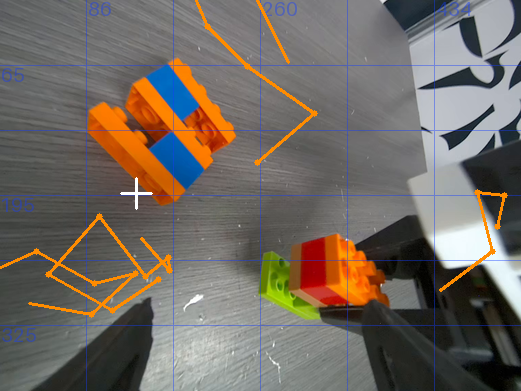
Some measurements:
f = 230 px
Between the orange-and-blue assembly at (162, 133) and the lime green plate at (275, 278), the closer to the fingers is the lime green plate.
